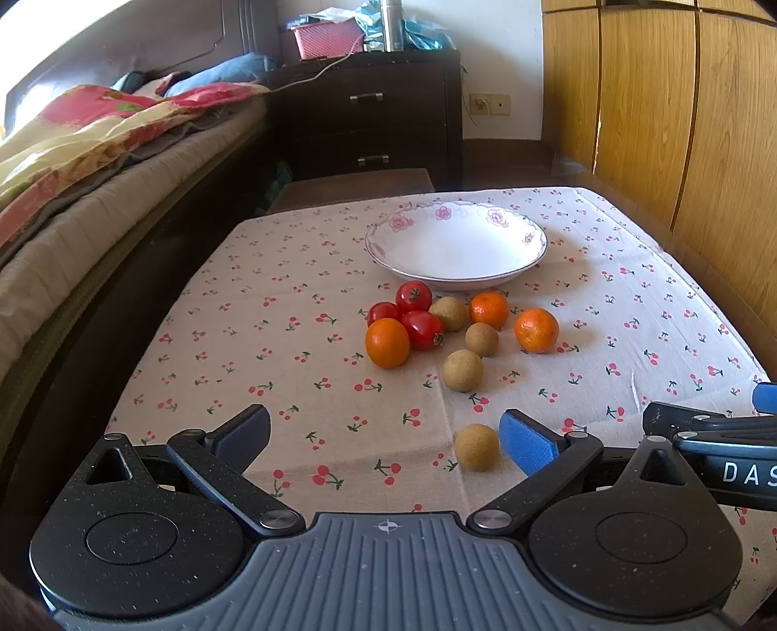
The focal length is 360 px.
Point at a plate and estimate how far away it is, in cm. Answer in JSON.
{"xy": [454, 246], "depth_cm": 39.1}
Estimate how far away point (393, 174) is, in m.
0.631
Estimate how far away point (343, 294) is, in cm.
34.6
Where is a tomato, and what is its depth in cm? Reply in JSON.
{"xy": [425, 327], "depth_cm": 26.9}
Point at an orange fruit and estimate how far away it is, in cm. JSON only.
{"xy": [387, 340], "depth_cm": 25.7}
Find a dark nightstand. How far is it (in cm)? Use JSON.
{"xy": [379, 110], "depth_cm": 91.7}
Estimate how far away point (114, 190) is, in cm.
29.9
